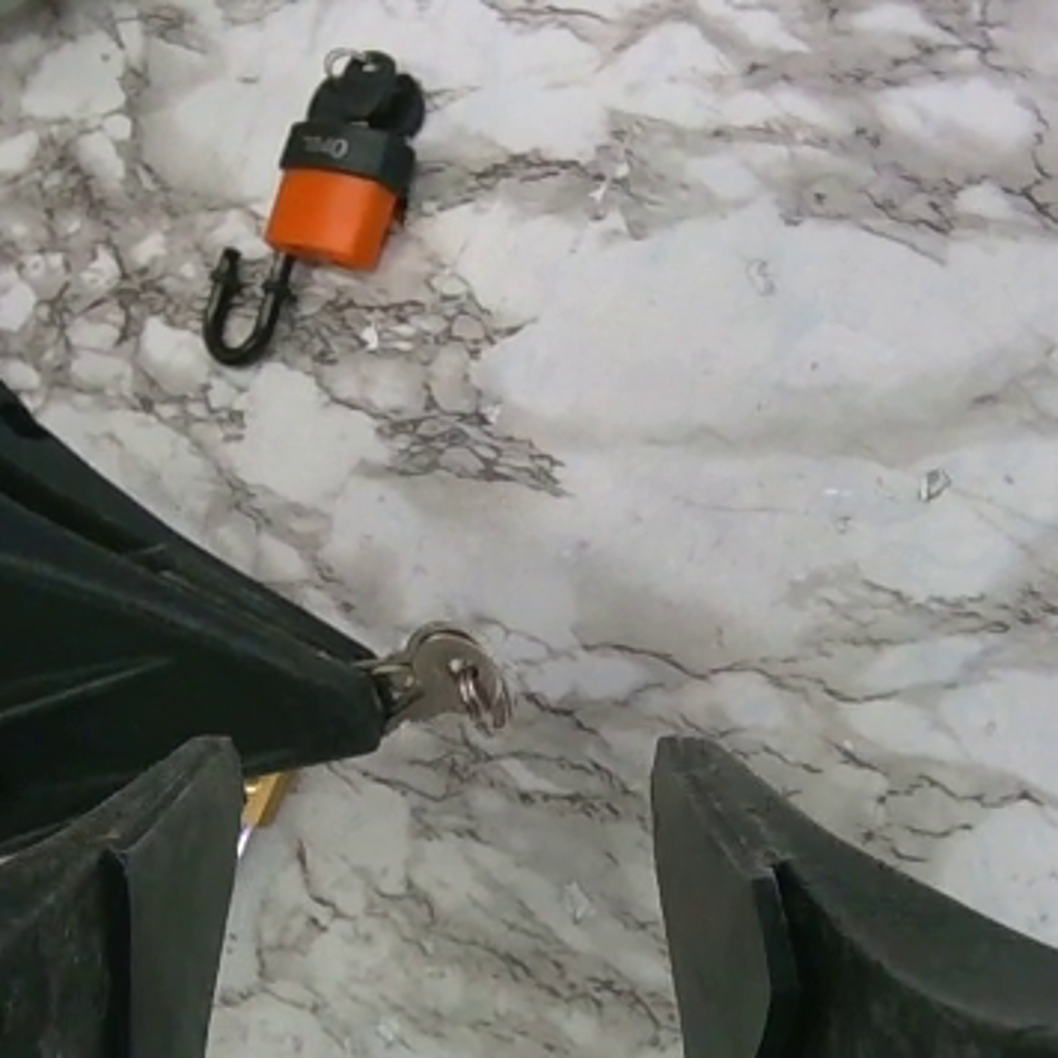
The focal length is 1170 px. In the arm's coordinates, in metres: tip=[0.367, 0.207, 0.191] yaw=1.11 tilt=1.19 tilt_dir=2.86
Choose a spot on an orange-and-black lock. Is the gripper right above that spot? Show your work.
Orange-and-black lock: at (337, 209)
Spot straight below the gripper: (750, 847)
Offset right in the picture ~ -0.113 m
Offset up in the picture ~ 0.204 m
Picture right, in the arm's axes = (cos(yaw), sin(yaw)) = (cos(1.11), sin(1.11)) = (0.445, 0.896)
Picture up, in the arm's axes = (-sin(yaw), cos(yaw)) = (-0.896, 0.445)
Move = offset right * picture right + offset up * picture up = -0.113 * (0.445, 0.896) + 0.204 * (-0.896, 0.445) = (-0.233, -0.010) m
Target = tip + move = (0.367, 0.207) + (-0.233, -0.010) = (0.134, 0.197) m
Distance to move = sqrt((-0.233)**2 + (-0.010)**2) = 0.233 m
Lined up (within 0.02 m)? 0.233 >= 0.02, so no
